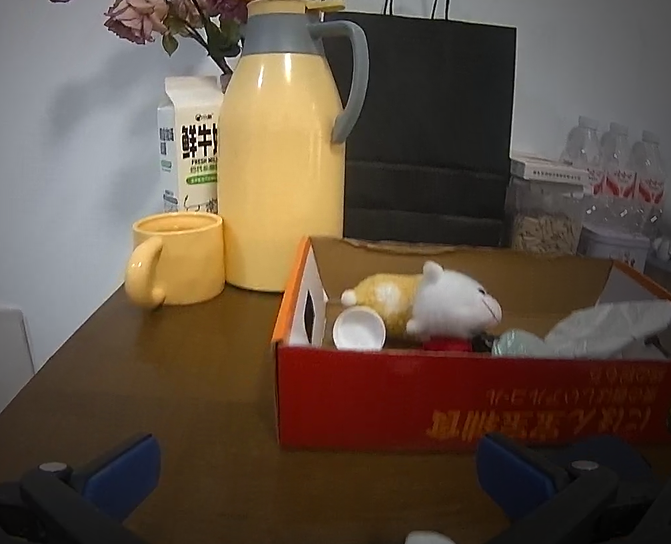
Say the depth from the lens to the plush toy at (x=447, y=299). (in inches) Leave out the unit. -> 13
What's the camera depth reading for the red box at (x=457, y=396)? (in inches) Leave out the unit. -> 10
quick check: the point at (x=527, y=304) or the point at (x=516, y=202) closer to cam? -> point at (x=527, y=304)
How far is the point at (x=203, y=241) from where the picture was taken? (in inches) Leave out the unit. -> 19
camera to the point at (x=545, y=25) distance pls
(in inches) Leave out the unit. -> 26
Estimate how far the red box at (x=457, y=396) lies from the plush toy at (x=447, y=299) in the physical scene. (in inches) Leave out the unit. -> 3
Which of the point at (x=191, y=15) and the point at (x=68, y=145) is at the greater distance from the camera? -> point at (x=68, y=145)
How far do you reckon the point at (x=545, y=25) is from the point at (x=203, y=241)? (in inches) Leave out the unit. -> 24
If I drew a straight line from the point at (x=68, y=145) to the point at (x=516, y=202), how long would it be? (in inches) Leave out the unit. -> 27
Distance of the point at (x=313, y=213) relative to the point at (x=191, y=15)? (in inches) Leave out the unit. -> 13
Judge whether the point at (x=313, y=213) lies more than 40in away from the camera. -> no
